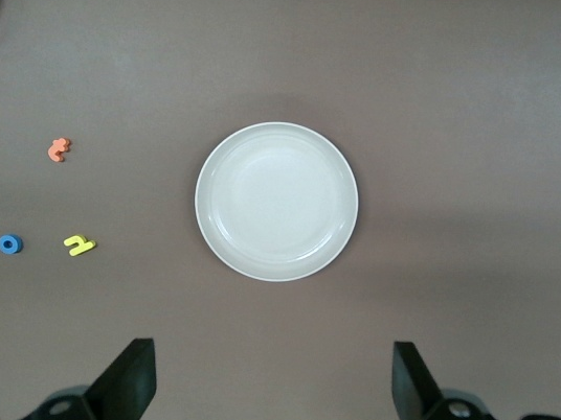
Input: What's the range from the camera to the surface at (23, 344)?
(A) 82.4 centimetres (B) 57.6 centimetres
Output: (B) 57.6 centimetres
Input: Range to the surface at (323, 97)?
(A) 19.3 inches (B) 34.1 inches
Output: (A) 19.3 inches
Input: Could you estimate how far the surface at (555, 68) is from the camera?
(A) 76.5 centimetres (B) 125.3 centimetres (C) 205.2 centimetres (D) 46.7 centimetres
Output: (D) 46.7 centimetres
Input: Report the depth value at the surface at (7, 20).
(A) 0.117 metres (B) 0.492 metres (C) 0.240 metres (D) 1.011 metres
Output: (B) 0.492 metres
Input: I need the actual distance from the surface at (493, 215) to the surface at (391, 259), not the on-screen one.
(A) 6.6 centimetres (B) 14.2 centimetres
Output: (B) 14.2 centimetres
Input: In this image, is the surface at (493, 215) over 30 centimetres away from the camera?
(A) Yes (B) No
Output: (A) Yes
